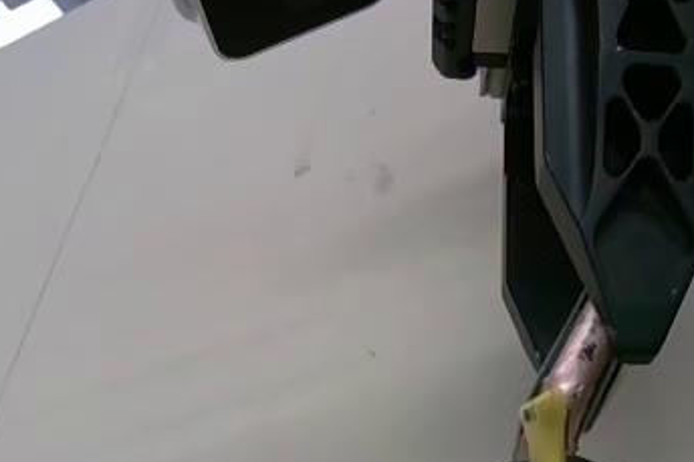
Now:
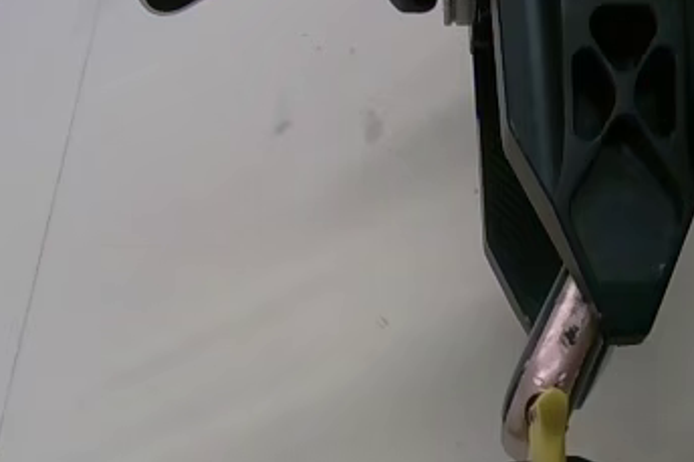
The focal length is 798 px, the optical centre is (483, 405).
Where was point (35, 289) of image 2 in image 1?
[42, 296]
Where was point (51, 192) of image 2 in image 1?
[71, 209]
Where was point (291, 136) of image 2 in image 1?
[307, 181]
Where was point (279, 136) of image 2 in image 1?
[296, 180]
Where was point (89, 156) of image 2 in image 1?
[113, 180]
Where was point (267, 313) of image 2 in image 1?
[264, 338]
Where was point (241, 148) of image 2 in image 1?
[259, 187]
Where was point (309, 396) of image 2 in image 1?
[294, 416]
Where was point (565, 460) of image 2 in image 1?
on the gripper
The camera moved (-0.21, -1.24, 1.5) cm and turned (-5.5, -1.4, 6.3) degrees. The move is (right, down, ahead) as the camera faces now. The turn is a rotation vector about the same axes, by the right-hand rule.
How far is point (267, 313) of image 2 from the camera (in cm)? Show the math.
Match in image 1: (264, 338)
Lens distortion: small
With the camera's turn undone = (264, 338) rotated by (5.5, 1.4, -6.3) degrees = (272, 284)
Shift in y = 284 - 313 = -29 px
Pixels from centre = 284 - 405 = -121 px
Depth = (focal length · move down - pixels from centre · move ahead) / shift = (798 · (-1.24) - (-121) · 1.5) / (-29) = (-989.52 - (-181.5)) / (-29) = -808.02 / (-29) = 27.9 cm
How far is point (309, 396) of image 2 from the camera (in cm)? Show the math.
Match in image 1: (294, 416)
Lens distortion: small
With the camera's turn undone = (294, 416) rotated by (5.5, 1.4, -6.3) degrees = (312, 359)
Shift in y = 359 - 396 = -37 px
Pixels from centre = 359 - 405 = -46 px
Depth = (focal length · move down - pixels from centre · move ahead) / shift = (798 · (-1.24) - (-46) · 1.5) / (-37) = (-989.52 - (-69)) / (-37) = -920.52 / (-37) = 24.9 cm
